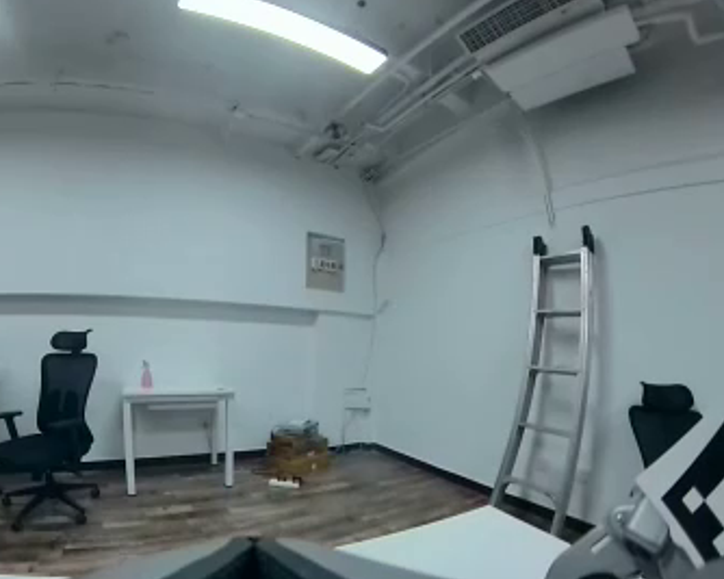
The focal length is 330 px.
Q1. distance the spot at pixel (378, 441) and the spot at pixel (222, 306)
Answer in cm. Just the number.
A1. 185.6

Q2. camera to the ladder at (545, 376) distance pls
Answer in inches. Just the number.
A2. 79.0

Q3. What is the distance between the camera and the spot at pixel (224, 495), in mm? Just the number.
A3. 1605

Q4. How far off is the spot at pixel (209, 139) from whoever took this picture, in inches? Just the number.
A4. 94.6

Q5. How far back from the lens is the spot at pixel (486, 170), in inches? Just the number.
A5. 100.4

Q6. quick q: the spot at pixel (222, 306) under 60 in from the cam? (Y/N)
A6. N

